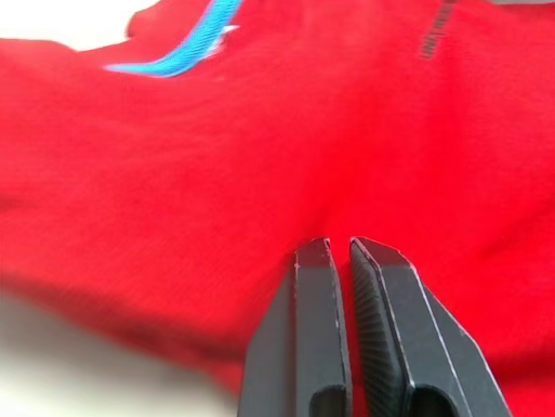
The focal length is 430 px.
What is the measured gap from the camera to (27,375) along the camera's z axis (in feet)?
0.30

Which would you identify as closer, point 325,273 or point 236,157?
point 325,273

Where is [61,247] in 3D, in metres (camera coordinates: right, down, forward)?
(-0.043, 0.008, 0.085)

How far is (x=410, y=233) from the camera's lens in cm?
9.9

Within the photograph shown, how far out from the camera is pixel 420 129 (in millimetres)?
120

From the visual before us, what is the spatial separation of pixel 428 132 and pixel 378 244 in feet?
0.17

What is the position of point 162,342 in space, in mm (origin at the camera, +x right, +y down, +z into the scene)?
(-21, 25, 80)

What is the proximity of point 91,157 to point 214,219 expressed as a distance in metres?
0.04

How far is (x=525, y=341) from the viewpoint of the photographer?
77mm

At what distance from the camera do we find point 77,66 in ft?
0.44

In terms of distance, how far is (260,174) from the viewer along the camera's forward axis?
101mm

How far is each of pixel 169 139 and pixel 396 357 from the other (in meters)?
0.08

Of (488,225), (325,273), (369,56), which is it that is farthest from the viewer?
(369,56)

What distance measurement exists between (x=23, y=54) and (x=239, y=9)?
0.08m

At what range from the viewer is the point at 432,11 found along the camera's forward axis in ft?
0.55

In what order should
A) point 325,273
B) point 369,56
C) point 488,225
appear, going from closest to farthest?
point 325,273 → point 488,225 → point 369,56

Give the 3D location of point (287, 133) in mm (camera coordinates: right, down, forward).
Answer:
(3, -19, 110)

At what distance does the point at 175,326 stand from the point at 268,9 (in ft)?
0.46

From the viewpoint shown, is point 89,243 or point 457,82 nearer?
point 89,243

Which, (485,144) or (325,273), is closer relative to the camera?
(325,273)

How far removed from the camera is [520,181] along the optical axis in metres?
0.11

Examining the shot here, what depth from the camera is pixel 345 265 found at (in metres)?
0.09

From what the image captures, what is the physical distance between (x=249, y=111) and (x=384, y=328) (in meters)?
0.08
